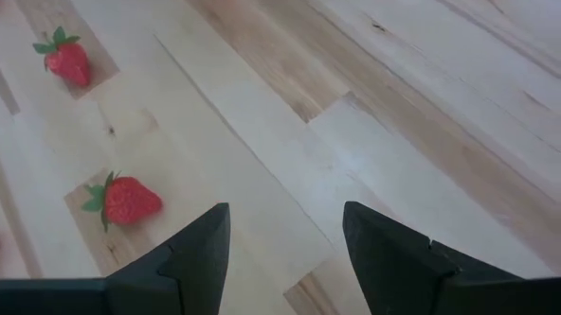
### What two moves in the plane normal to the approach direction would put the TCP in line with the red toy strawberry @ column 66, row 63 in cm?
17.0 centimeters to the left and 4.3 centimeters up, then it's aligned.

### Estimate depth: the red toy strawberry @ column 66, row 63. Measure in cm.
The red toy strawberry @ column 66, row 63 sits about 25.1 centimeters away.

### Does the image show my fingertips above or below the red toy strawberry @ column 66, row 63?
The fingertips appear below the red toy strawberry @ column 66, row 63 in the image.

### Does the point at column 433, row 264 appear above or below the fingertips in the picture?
The point at column 433, row 264 appears below the fingertips in the picture.

